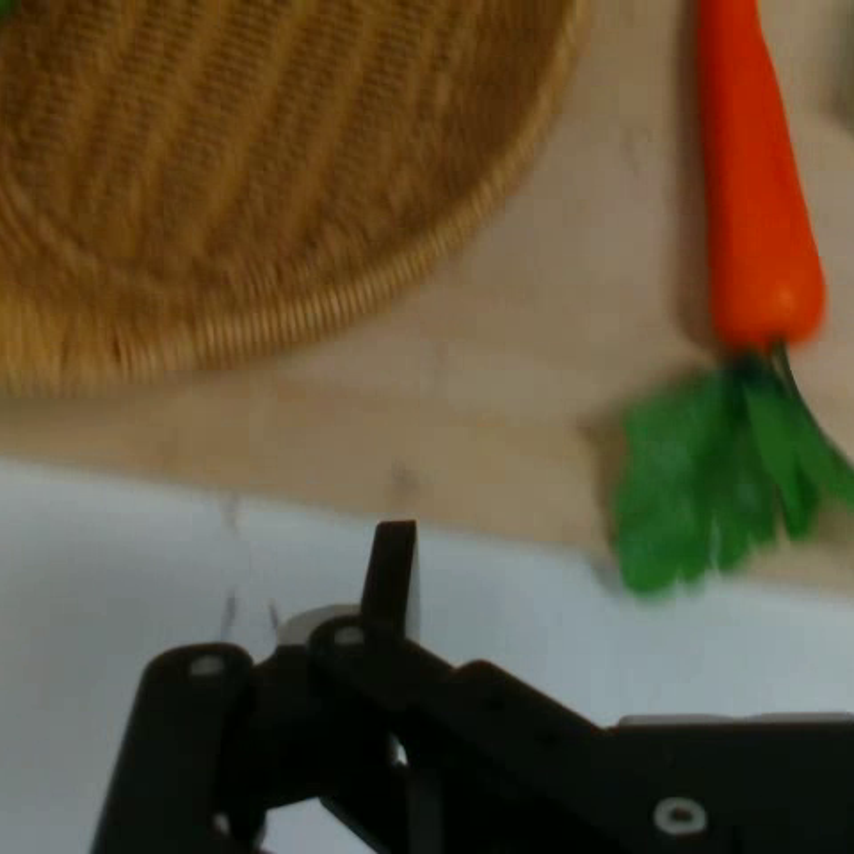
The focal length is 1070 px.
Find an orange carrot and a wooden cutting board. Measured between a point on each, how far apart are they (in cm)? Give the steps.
Orange carrot: pixel (758, 196), depth ≈ 38.5 cm
Wooden cutting board: pixel (497, 408), depth ≈ 39.4 cm
Offset in the image plane ≈ 12.0 cm
Depth offset = 39.4 - 38.5 = 0.9 cm
Total distance = √(offset in the image plane² + depth offset²) = √(12.0² + 0.9²) = 12.0 cm
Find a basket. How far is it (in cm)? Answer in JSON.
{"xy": [265, 337], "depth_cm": 36.1}
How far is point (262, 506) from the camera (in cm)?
38.0
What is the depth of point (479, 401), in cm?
39.4
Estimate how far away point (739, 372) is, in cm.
38.6
